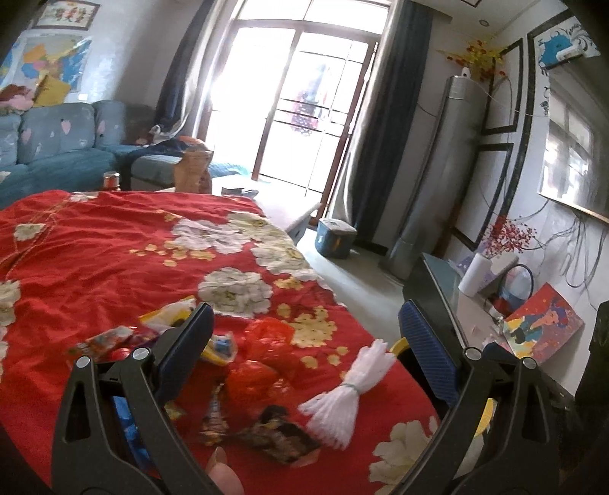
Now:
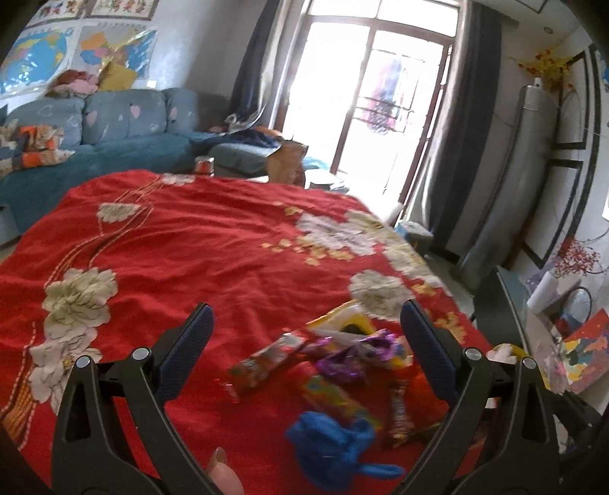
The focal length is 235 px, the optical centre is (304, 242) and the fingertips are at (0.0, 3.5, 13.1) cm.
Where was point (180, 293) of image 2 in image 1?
[58, 296]
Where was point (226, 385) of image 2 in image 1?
[67, 362]
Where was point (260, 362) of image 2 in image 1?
[90, 346]
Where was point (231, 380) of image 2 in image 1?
[70, 358]
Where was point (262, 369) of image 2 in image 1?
[93, 352]
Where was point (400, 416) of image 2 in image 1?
[214, 413]
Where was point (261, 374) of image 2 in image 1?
[92, 357]
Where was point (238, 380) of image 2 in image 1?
[74, 358]
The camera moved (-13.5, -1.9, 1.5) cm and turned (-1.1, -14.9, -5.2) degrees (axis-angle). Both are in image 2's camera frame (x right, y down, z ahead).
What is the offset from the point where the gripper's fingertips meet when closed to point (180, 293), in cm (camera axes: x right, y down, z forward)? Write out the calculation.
Match in image 1: (58, 296)
Lens distortion: too large to triangulate
Estimated depth ~ 23.7 cm
Right of the camera ~ -14.2 cm
Down from the camera ~ 5.8 cm
Offset = (right, down, depth) - fingertips = (-14.2, 5.8, 23.7) - (0.0, 3.5, 13.1) = (-14.2, 2.3, 10.6) cm
Would closing now pinch that exact spot? no
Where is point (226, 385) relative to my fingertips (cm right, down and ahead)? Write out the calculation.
Match in image 1: (67, 362)
Lens distortion: too large to triangulate
Estimated depth ~ 15.0 cm
Right of the camera ~ -6.0 cm
Down from the camera ~ 11.0 cm
Offset = (right, down, depth) - fingertips = (-6.0, 11.0, 15.0) - (0.0, 3.5, 13.1) = (-6.0, 7.5, 1.9) cm
Would closing now pinch that exact spot? no
